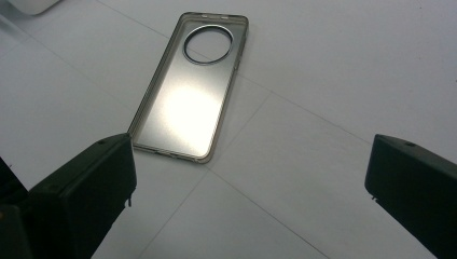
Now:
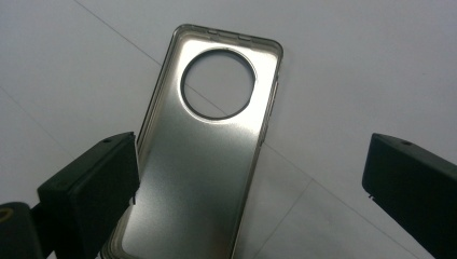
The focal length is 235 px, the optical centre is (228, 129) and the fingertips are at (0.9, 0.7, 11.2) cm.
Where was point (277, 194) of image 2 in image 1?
[248, 102]
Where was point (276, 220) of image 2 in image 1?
[247, 118]
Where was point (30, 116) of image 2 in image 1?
[81, 72]
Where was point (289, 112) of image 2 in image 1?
[254, 57]
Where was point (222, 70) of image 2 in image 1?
[211, 39]
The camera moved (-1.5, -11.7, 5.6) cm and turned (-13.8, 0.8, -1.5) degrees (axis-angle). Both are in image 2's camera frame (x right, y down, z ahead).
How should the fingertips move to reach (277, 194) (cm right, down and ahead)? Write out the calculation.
In image 1: (248, 102)
Lens distortion: small
With the camera's turn undone = (248, 102) rotated by (13.8, -0.8, 1.5) degrees = (247, 42)
Parallax in y = 42 - 194 = -152 px
Pixels from centre = 42 - 129 = -87 px
Depth = (focal length × move down - pixels from centre × move ahead) / parallax = (235 × (-11.7) - (-87) × 5.6) / (-152) = (-2749.5 - (-487.2)) / (-152) = -2262.3 / (-152) = 14.9 cm
Right of the camera = (x - centre x) × depth / focal length = (277 - 228) × 14.9 / 235 = 3.1 cm
Down from the camera = (y - centre y) × depth / focal length = (194 - 129) × 14.9 / 235 = 4.1 cm
From the fingertips = (right, down, depth) - fingertips = (3.1, 4.1, 14.9) - (0.9, 0.7, 11.2) = (2.2, 3.4, 3.7) cm
Between the fingers? no
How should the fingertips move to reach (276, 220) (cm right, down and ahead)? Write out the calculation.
In image 1: (247, 118)
Lens distortion: small
With the camera's turn undone = (247, 118) rotated by (13.8, -0.8, 1.5) degrees = (245, 60)
Parallax in y = 60 - 220 = -160 px
Pixels from centre = 60 - 129 = -69 px
Depth = (focal length × move down - pixels from centre × move ahead) / parallax = (235 × (-11.7) - (-69) × 5.6) / (-160) = (-2749.5 - (-386.4)) / (-160) = -2363.1 / (-160) = 14.8 cm
Right of the camera = (x - centre x) × depth / focal length = (276 - 228) × 14.8 / 235 = 3.0 cm
Down from the camera = (y - centre y) × depth / focal length = (220 - 129) × 14.8 / 235 = 5.7 cm
From the fingertips = (right, down, depth) - fingertips = (3.0, 5.7, 14.8) - (0.9, 0.7, 11.2) = (2.1, 5.0, 3.6) cm
Between the fingers? no
